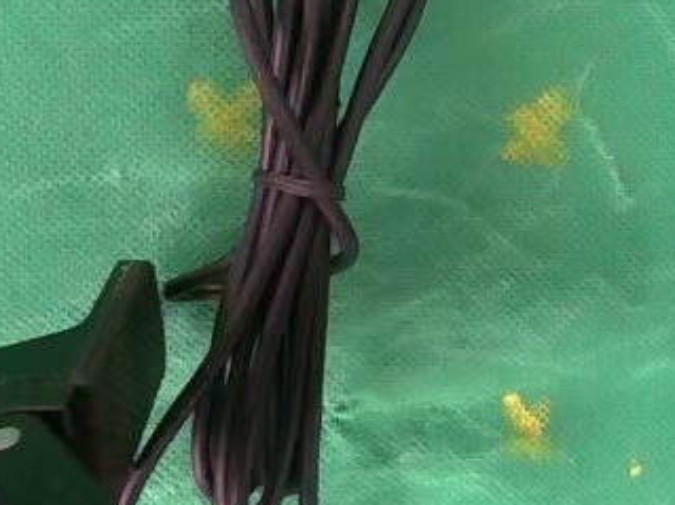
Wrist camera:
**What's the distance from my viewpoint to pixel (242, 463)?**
15.9 cm

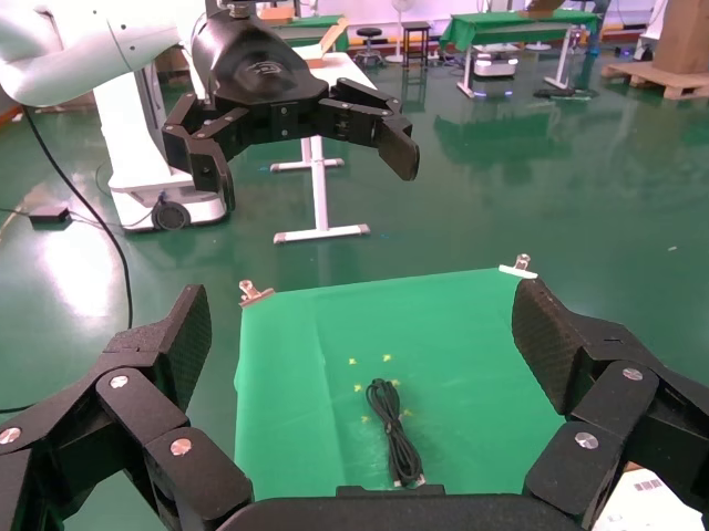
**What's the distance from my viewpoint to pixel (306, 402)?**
74.5 cm

